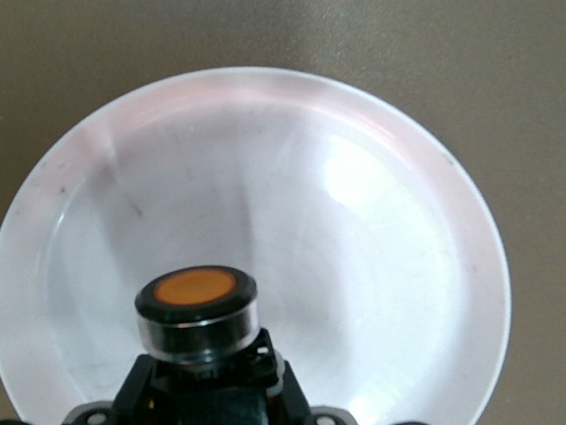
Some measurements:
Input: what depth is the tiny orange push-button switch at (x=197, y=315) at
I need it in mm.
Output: It's 125 mm away.
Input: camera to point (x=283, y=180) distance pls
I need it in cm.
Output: 16.8 cm from the camera.
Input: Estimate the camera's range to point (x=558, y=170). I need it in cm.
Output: It's 17.8 cm away.
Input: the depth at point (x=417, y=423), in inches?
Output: Approximately 4.6 in.
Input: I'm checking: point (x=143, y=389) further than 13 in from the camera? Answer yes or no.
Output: no
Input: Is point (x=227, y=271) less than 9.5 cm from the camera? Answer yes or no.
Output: no
